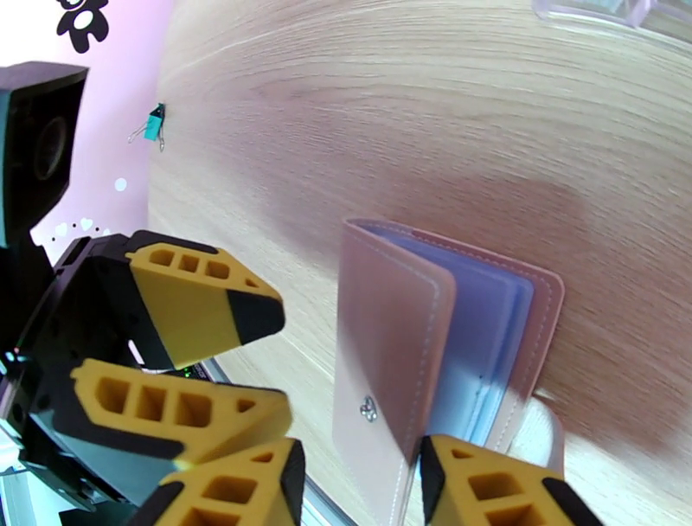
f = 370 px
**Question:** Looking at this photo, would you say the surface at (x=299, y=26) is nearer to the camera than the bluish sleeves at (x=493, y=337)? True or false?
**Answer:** false

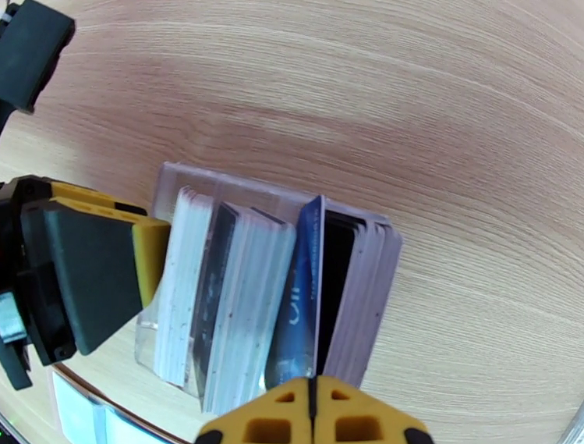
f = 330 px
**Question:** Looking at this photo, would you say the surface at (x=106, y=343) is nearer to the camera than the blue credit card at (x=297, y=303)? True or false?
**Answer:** false

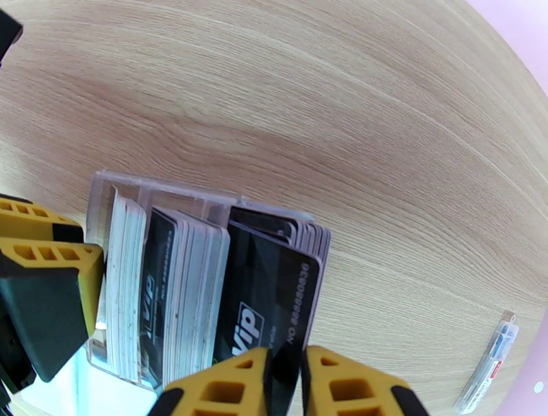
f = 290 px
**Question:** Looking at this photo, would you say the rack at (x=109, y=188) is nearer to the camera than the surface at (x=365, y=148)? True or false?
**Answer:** true

